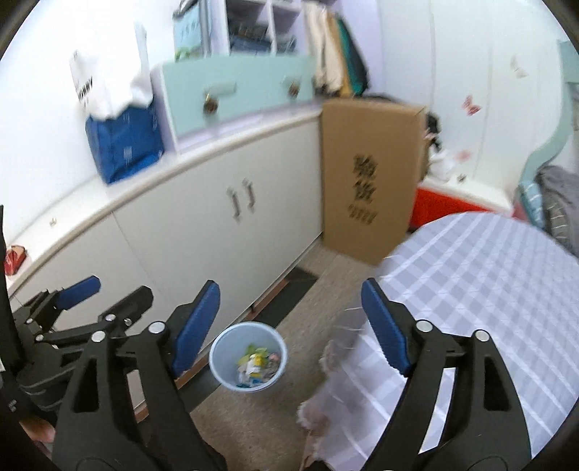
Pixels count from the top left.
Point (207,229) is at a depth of 25.4 inches.
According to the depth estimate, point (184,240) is 23.0 inches from the camera.
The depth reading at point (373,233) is 41.7 inches.
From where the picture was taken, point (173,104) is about 20.2 inches away.
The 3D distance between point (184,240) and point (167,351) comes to 23.0 inches.
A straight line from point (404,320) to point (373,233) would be 41.4 inches long.
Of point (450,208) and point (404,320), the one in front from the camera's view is point (404,320).
